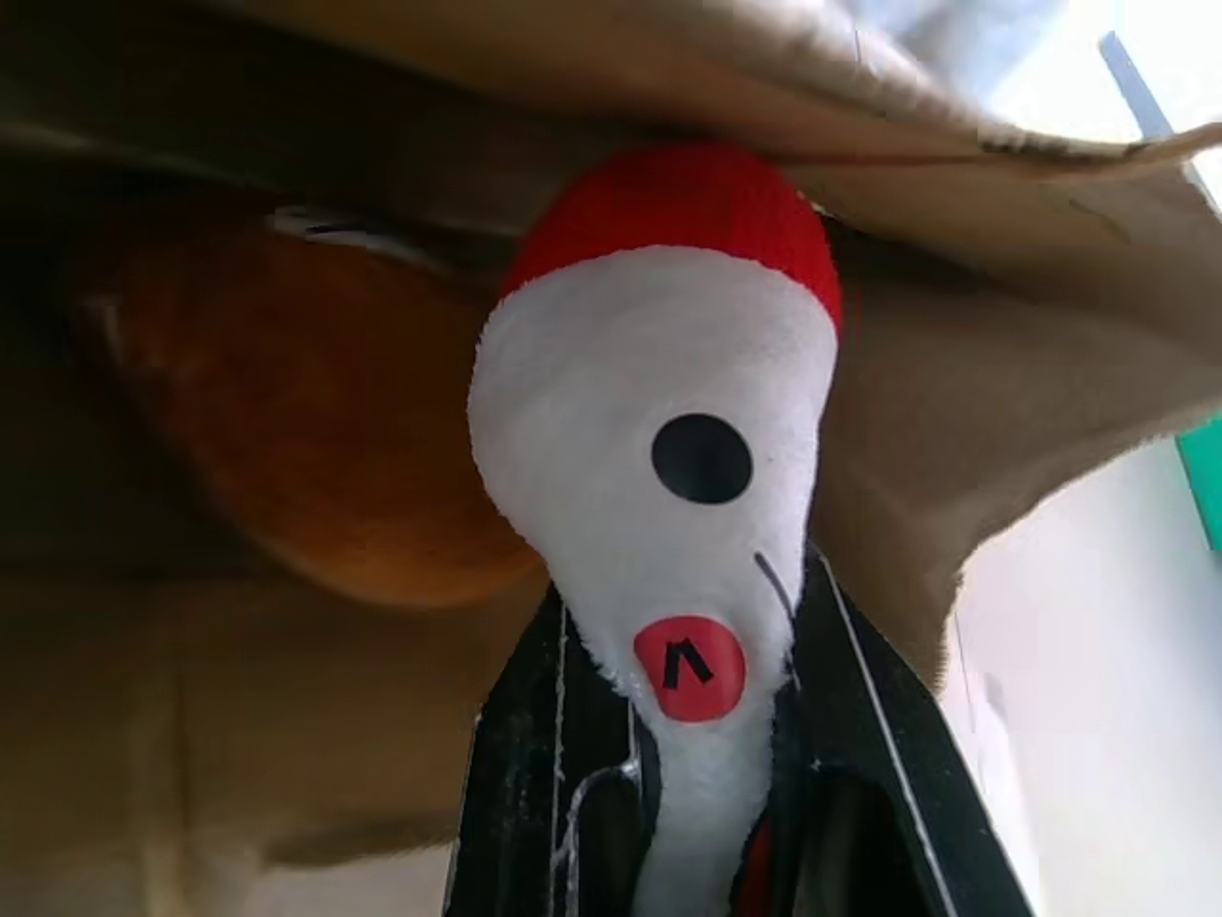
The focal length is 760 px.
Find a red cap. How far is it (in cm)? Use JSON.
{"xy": [682, 203], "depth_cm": 7.5}
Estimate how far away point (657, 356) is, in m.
0.07
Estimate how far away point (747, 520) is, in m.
0.06
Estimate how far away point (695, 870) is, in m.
0.06
